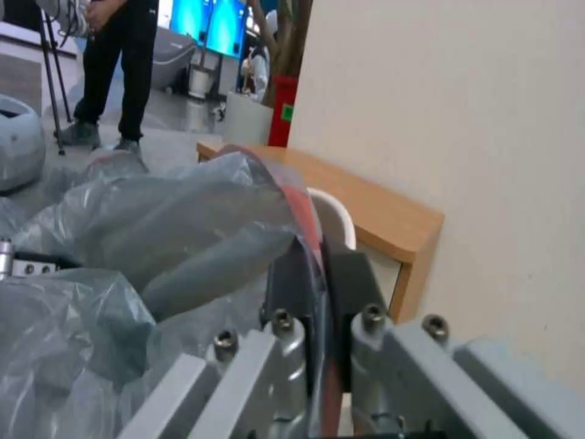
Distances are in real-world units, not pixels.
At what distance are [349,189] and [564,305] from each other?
0.454 metres

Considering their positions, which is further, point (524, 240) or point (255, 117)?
point (255, 117)

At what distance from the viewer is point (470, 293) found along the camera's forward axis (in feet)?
2.128

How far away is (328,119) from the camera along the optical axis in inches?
30.34

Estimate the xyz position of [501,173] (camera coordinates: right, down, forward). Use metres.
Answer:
(0.424, -0.072, 0.593)

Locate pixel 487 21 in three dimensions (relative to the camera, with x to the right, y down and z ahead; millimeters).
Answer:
(386, -296, 576)

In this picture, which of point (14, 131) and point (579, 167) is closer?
point (579, 167)

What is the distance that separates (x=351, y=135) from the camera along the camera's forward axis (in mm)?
743

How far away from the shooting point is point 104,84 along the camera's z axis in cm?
181.0

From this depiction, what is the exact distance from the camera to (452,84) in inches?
24.36

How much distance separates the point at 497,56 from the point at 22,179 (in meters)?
1.508

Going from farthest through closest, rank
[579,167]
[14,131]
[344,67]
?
[14,131]
[344,67]
[579,167]

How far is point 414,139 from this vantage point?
0.669 m

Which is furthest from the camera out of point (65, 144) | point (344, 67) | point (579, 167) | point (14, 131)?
point (65, 144)

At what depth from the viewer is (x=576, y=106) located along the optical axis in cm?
52.5

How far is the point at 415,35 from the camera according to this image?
25.36 inches

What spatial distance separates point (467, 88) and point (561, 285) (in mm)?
343

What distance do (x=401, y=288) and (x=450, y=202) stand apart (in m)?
0.342

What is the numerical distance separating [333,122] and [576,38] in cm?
46.8

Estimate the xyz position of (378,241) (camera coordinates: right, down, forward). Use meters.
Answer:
(0.110, 0.020, 0.379)

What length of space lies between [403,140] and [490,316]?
0.345m

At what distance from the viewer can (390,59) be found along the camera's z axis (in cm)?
67.5

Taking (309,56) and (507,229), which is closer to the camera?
(507,229)
